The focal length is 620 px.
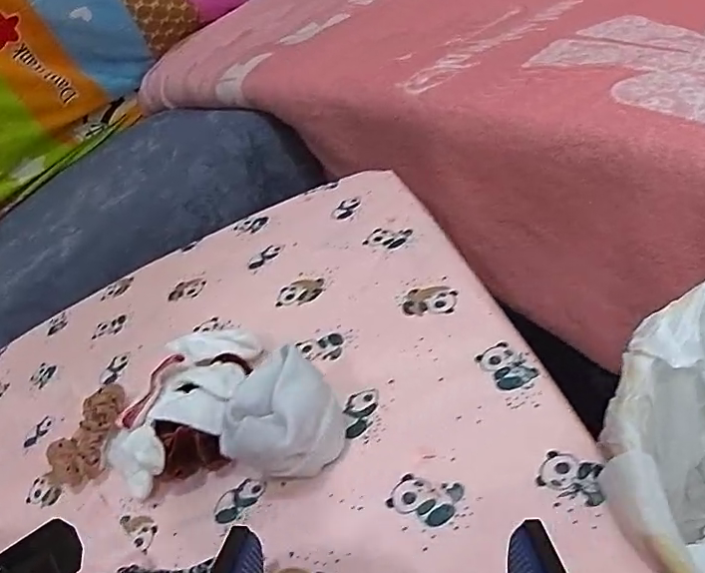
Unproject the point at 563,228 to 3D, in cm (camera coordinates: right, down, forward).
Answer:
(17.3, -5.2, 49.0)

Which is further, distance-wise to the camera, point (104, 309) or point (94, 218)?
point (94, 218)

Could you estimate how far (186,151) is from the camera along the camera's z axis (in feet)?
2.700

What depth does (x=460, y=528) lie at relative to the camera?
0.828ft

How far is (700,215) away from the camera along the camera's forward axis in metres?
0.371

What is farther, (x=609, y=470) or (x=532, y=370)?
(x=532, y=370)

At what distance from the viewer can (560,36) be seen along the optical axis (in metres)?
0.565

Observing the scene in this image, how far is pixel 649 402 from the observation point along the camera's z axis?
0.842 feet

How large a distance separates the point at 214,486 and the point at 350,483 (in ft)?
0.268

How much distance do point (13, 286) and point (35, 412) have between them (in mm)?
314

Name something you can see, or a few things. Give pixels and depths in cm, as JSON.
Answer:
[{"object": "tissue", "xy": [282, 422], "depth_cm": 28.1}]

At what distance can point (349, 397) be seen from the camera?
33.9cm

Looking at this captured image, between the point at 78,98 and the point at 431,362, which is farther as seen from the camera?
the point at 78,98

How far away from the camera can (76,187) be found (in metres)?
0.923

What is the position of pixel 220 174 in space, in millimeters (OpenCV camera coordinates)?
(-172, -151, 797)

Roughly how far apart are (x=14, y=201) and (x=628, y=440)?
1037 millimetres

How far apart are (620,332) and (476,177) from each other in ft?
0.611

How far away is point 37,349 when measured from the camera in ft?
1.711
